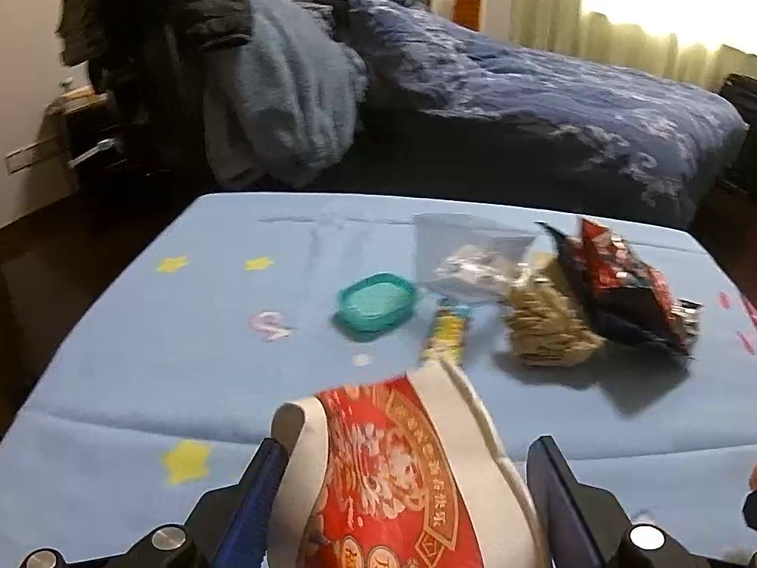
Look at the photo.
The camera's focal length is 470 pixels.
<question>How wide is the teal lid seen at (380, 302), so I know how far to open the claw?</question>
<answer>5.8 cm wide.</answer>
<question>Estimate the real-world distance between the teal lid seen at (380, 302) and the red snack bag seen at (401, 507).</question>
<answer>Around 22.2 cm, point to point.</answer>
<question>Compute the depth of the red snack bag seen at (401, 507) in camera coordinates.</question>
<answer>About 9.4 cm from the camera.</answer>
